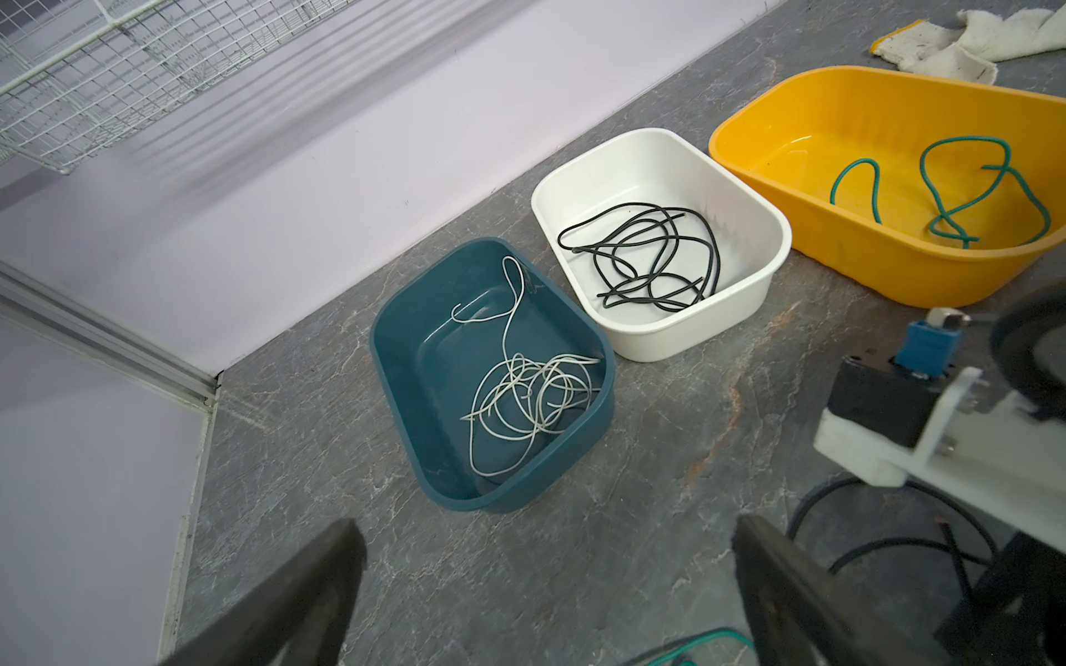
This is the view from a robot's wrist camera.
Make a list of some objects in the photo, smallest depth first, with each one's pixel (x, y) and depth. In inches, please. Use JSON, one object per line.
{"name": "green cable", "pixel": [944, 225], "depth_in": 11.9}
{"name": "white cable", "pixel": [542, 392], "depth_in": 13.0}
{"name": "yellow plastic bin", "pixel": [836, 150], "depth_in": 15.2}
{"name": "dark teal plastic bin", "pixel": [430, 367], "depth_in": 15.9}
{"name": "black cable", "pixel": [654, 224], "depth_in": 15.9}
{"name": "white plastic bin", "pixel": [654, 165], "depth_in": 16.7}

